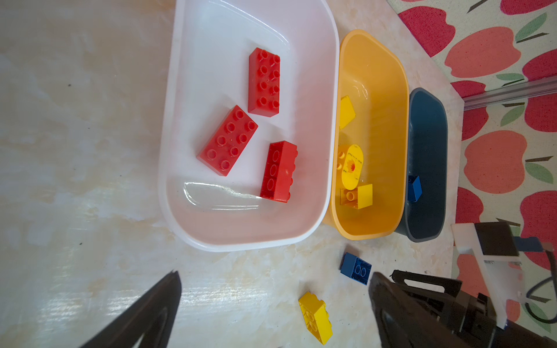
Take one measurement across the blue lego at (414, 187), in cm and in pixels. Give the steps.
Physical span ≈ 4.9 cm
Endpoints: (414, 176), (414, 202)
Span in the image = 202 - 176 = 26 px
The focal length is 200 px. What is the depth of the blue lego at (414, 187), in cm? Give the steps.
Distance from the camera = focal length × physical span / span in the image = 200 × 4.9 / 26 = 37.7 cm
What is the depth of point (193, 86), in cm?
19.9
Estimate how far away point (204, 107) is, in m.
0.205
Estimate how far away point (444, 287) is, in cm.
26.3
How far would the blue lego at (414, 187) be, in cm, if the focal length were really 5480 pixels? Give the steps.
Distance from the camera = focal length × physical span / span in the image = 5480 × 4.9 / 26 = 1032.8 cm
